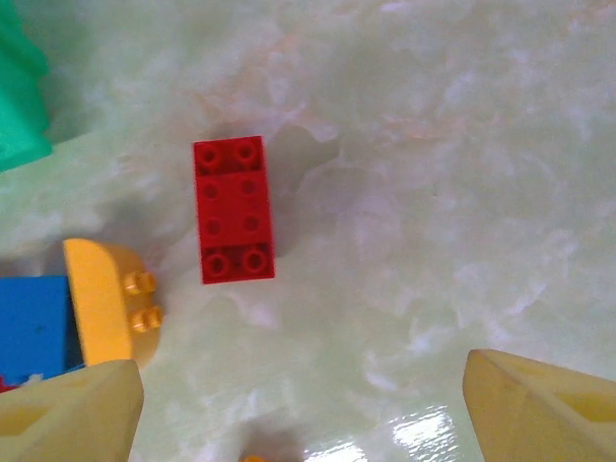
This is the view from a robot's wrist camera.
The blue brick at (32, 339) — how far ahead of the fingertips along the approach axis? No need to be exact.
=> around 5 centimeters
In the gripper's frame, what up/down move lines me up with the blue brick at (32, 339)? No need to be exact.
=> down: 4 centimeters
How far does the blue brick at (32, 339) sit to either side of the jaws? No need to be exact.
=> left: 11 centimeters
